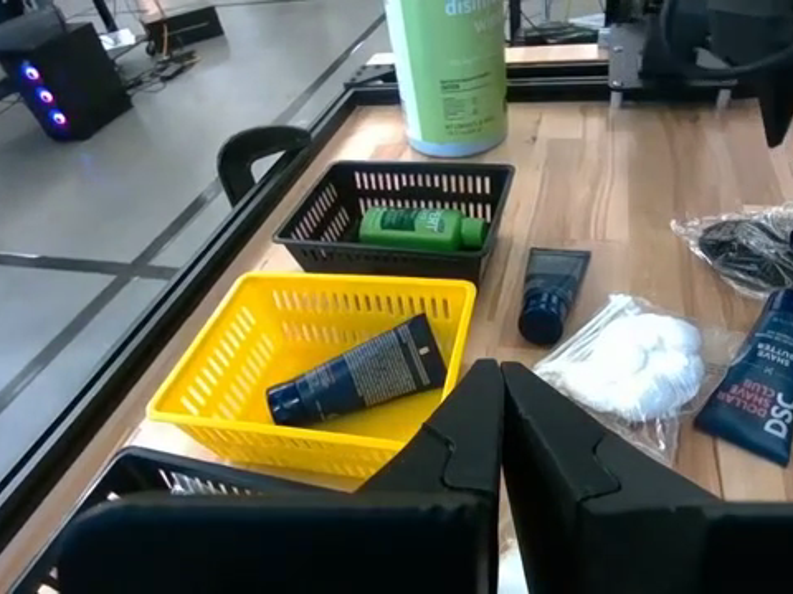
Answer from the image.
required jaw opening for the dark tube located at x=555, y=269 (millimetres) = 33
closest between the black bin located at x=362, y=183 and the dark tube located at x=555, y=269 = dark tube
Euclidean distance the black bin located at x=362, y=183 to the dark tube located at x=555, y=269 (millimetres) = 181
